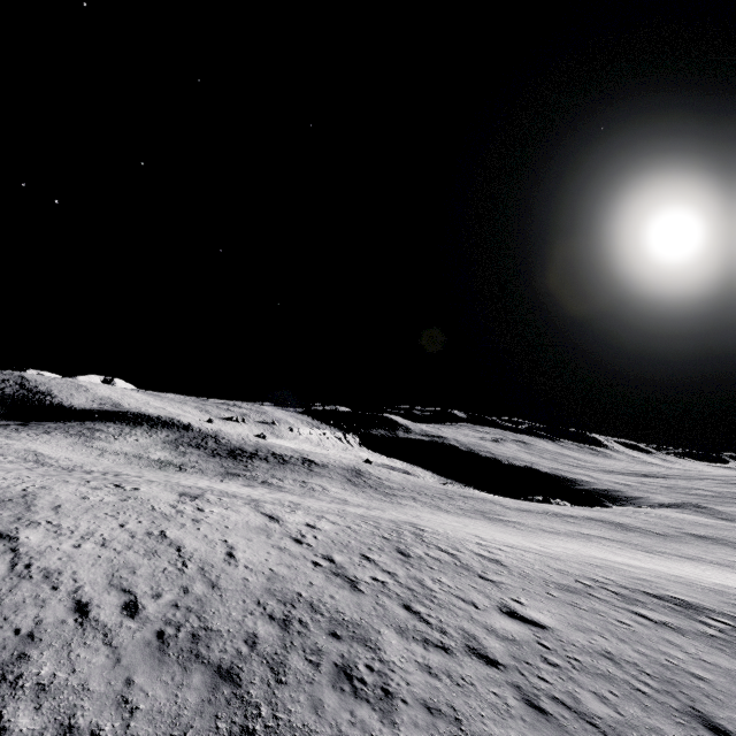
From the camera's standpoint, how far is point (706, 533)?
50969mm

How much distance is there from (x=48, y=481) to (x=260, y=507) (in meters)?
11.2

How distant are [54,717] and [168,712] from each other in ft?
5.60

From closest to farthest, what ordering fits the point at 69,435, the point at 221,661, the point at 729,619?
1. the point at 221,661
2. the point at 729,619
3. the point at 69,435

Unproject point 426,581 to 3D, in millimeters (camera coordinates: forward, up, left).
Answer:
(13344, -7735, -2106)

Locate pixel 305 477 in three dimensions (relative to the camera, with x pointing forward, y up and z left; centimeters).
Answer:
(5347, -1596, 911)

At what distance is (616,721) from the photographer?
25.7ft

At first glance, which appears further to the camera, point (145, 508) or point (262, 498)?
point (262, 498)

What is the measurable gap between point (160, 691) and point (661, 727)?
10295 mm

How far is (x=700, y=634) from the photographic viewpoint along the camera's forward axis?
12562 millimetres

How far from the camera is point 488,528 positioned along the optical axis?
33469 mm

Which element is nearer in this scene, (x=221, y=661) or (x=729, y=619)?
(x=221, y=661)

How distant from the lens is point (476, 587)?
1361cm

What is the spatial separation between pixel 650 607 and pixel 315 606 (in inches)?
527

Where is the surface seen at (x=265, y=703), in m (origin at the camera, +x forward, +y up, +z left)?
(6.91, -6.29, 1.93)

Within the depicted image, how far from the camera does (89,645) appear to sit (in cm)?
757

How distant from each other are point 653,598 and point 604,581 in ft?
6.11

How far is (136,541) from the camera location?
12.6 m

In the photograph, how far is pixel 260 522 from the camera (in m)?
16.9

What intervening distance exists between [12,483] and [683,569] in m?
41.2

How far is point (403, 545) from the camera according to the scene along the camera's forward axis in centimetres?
1727

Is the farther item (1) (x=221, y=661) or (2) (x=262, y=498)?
(2) (x=262, y=498)

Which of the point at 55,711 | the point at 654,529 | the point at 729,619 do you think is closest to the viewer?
the point at 55,711
